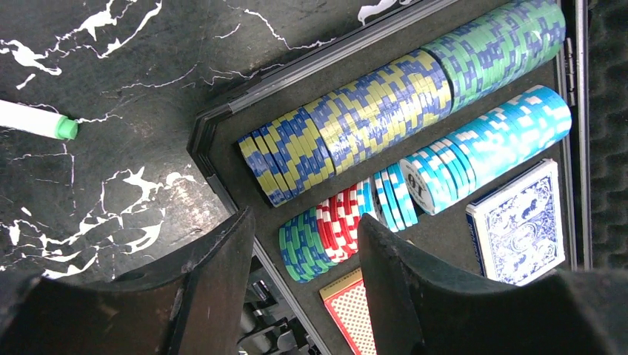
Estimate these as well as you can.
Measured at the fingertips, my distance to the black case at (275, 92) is 0.060 meters.
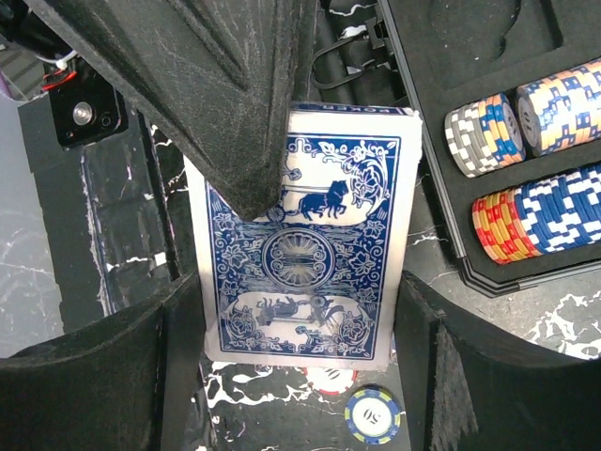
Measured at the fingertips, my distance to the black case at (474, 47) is 0.189 meters.
